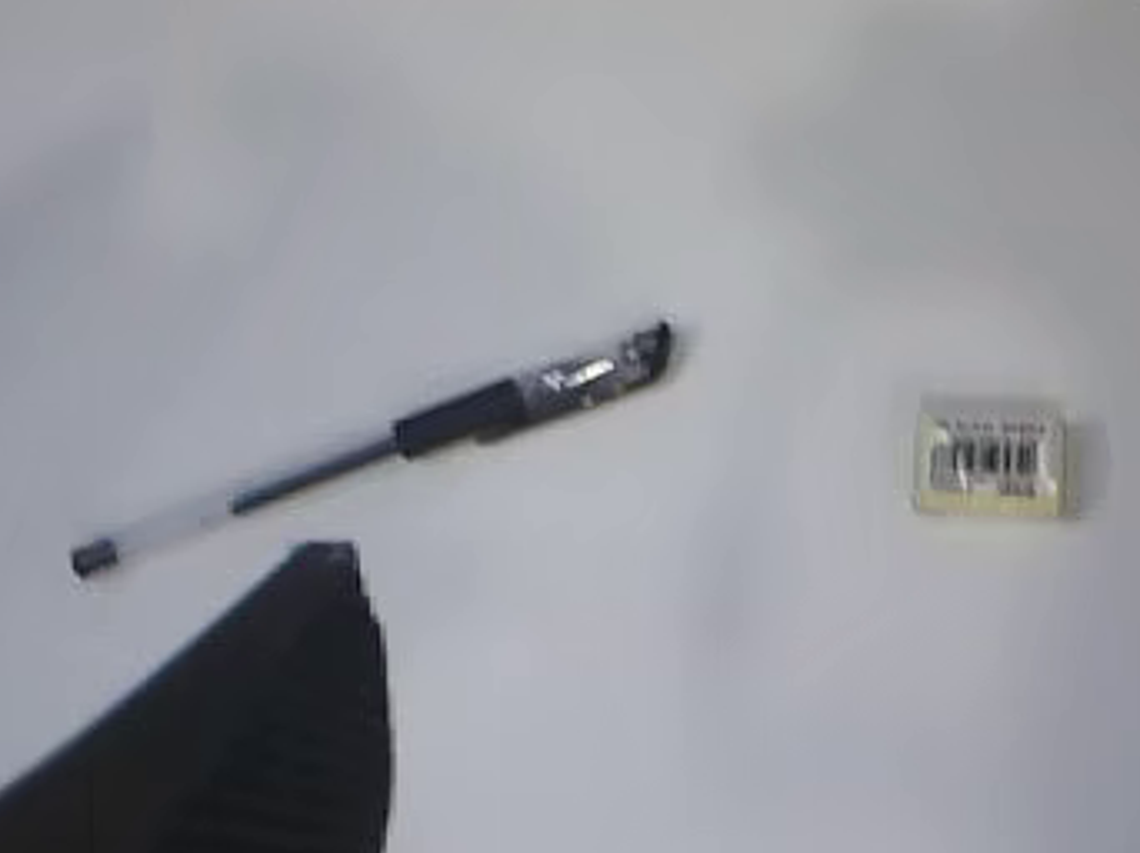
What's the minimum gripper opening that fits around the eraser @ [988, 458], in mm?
34 mm
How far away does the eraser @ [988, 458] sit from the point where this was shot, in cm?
35.3 cm
